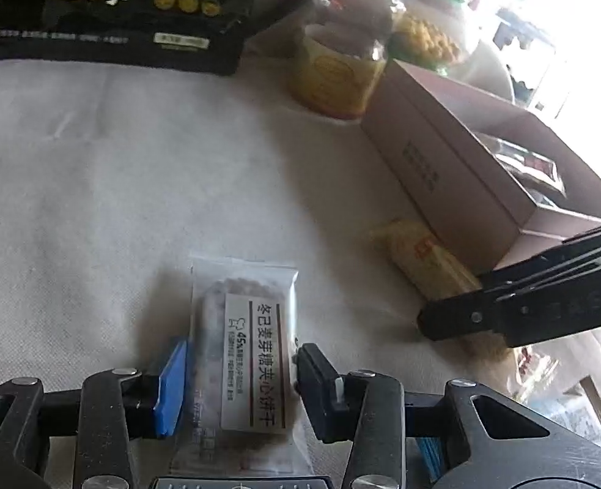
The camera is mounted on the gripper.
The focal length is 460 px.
<question>Who is nearer to the camera, the biscuit packet @ (247, 360) or the spot at pixel (583, 33)?</question>
<answer>biscuit packet @ (247, 360)</answer>
<question>how far the biscuit packet @ (247, 360) from the spot at pixel (158, 70)
Report lengths in mm. No need to be exact. Just the number.</question>
<answer>297</answer>
<question>How far does the spot at pixel (263, 106) lie from the point of view of this shot? Report lengths in mm. No need to be exact. Just the number.</question>
<answer>366</answer>
